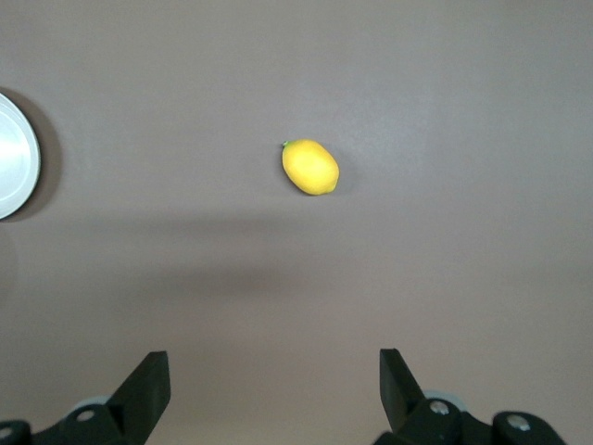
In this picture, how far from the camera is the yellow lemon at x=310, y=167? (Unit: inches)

18.6 in

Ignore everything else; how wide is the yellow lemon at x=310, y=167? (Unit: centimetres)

7.6 cm

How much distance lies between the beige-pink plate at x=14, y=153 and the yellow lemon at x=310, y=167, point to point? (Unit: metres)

0.428 m

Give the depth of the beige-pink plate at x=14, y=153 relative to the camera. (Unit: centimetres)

51.1 cm

